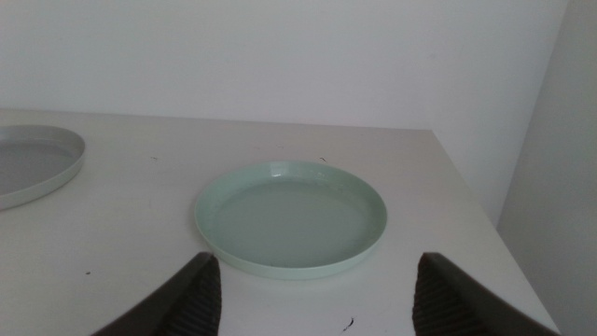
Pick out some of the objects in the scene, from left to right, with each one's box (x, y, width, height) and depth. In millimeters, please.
1. gray plate: [0, 125, 85, 85]; 504 mm
2. light green plate: [195, 161, 191, 118]; 423 mm

